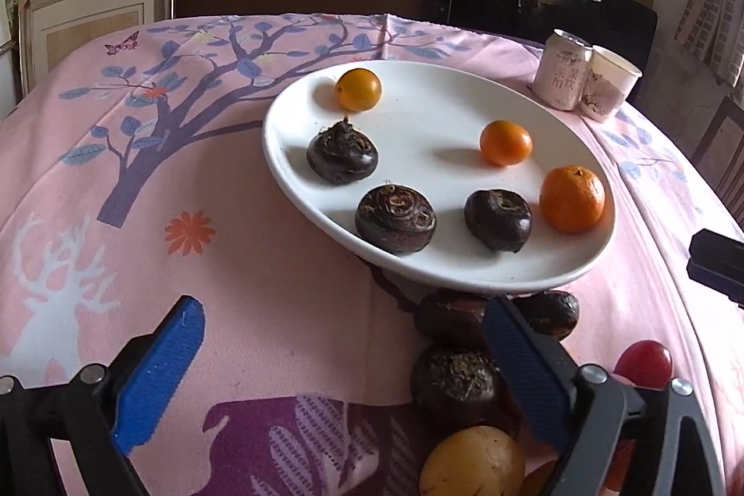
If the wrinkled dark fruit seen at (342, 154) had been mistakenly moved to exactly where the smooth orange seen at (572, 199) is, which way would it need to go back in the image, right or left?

left

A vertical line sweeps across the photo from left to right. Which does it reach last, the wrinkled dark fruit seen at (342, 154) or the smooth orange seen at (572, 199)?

the smooth orange

